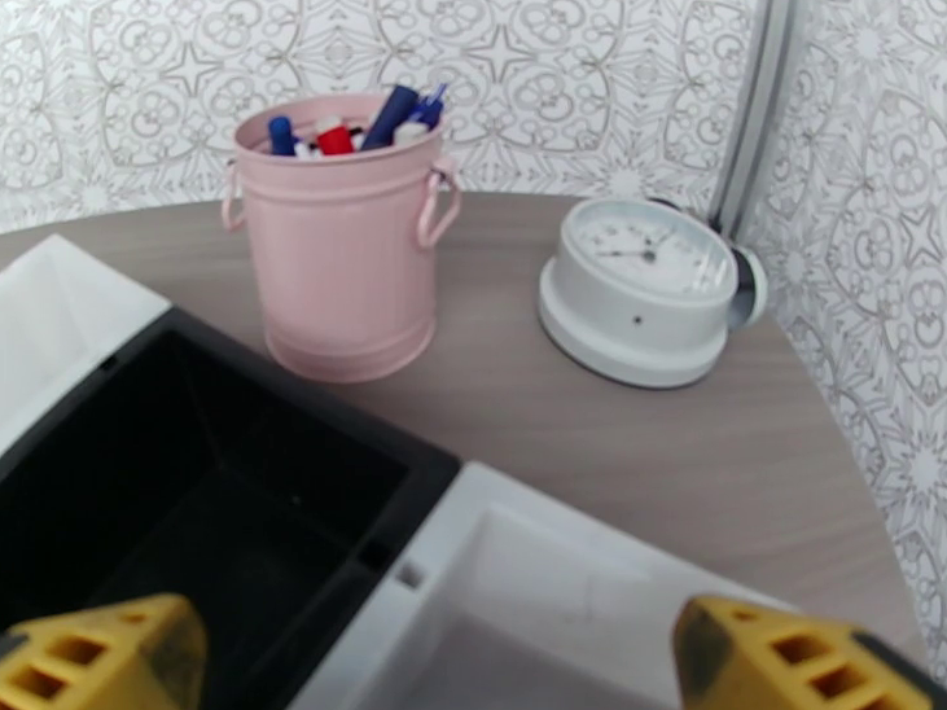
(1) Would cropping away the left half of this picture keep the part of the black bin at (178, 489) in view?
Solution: no
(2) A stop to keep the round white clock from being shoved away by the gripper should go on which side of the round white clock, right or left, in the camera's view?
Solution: right
